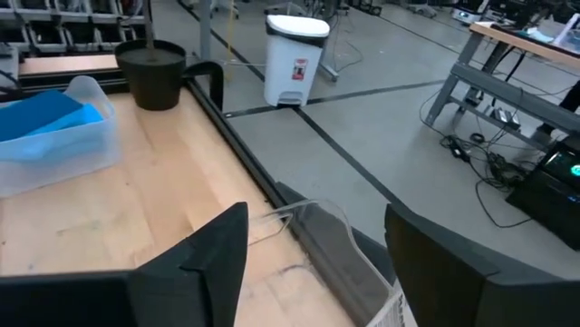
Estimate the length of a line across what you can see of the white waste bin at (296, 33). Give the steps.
Real size ≈ 38.0 cm
Edge pixels: (266, 60), (318, 61)
Size in pixels = √((318 - 266)² + (61 - 60)²) = 52 px
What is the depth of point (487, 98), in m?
2.57
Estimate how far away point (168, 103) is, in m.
0.56
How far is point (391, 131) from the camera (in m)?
2.36
